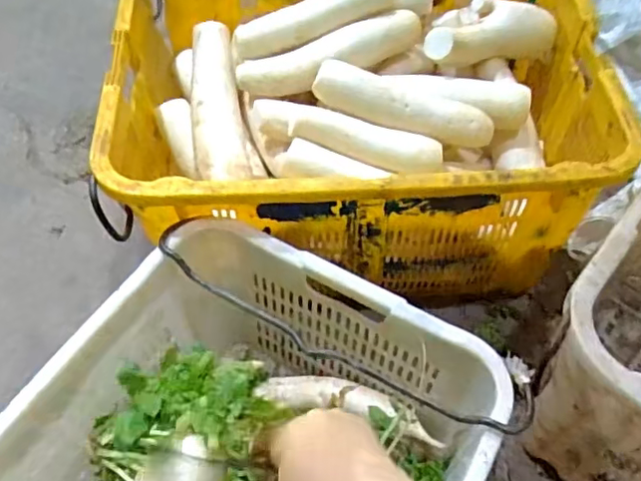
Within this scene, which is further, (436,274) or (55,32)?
(55,32)

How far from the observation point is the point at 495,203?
727 mm

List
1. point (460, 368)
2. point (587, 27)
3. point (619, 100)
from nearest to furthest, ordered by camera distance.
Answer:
point (460, 368) → point (619, 100) → point (587, 27)

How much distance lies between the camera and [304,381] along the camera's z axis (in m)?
0.810

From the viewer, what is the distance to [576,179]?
2.177 feet

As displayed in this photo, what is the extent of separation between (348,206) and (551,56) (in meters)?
0.459

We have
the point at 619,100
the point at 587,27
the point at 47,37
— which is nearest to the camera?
the point at 619,100

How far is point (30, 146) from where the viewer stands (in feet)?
3.834

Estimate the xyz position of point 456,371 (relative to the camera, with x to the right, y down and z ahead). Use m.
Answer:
(0.149, 0.144, 0.653)

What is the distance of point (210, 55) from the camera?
0.876 meters

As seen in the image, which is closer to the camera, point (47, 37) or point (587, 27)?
point (587, 27)

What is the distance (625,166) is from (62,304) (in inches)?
33.35

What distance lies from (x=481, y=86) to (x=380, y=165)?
0.199m

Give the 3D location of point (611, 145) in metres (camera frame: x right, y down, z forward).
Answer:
(0.357, -0.117, 0.728)

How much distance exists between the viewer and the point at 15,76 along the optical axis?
4.228ft

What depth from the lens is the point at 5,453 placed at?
0.586 metres

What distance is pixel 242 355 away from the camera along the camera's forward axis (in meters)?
0.901

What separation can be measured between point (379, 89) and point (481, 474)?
0.472 metres

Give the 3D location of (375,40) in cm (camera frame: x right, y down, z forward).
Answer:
(7.9, -28.7, 85.3)

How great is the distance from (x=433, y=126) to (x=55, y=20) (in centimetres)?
102.9

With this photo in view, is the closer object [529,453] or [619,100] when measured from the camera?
[619,100]

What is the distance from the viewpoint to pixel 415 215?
0.734 meters

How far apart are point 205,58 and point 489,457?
661 millimetres
